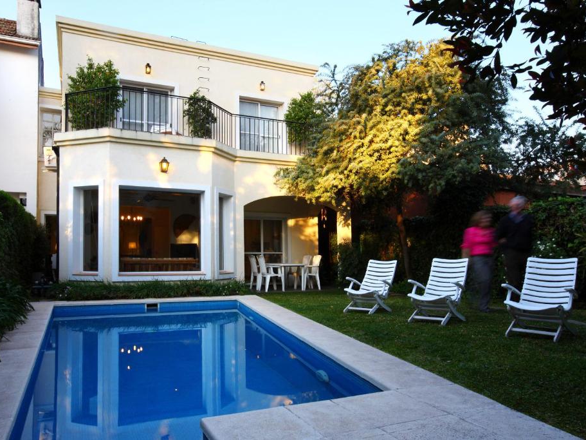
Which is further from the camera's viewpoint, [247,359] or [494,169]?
[494,169]

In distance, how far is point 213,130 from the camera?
12.4 metres

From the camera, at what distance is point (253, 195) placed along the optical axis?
40.3 feet

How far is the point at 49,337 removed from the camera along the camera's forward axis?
21.9 ft

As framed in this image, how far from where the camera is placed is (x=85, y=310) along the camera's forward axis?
8845mm

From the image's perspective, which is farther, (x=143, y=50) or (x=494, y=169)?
(x=143, y=50)

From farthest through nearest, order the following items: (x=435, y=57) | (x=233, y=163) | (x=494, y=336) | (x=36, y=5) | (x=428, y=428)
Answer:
(x=36, y=5) > (x=233, y=163) > (x=435, y=57) > (x=494, y=336) > (x=428, y=428)

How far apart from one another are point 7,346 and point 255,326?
11.7 feet

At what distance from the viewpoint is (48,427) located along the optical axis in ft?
11.4

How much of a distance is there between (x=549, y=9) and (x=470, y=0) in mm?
323

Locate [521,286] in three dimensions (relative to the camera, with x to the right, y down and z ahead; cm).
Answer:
(387, 114, 808)

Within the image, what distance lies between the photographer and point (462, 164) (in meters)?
8.86

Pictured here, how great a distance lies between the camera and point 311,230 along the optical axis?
597 inches

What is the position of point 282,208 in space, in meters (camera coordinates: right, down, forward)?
(-0.33, -0.37, 15.04)

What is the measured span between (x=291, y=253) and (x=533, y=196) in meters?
7.02

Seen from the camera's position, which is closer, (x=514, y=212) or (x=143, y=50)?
(x=514, y=212)

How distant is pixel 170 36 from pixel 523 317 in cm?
1166

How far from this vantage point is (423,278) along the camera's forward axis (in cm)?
1156

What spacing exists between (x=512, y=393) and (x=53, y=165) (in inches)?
493

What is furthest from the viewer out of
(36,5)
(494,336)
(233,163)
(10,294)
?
(36,5)

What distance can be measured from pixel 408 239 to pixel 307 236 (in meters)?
3.95

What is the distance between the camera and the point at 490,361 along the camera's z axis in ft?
14.7

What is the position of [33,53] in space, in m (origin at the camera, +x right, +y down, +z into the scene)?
(-8.01, -5.12, 14.31)
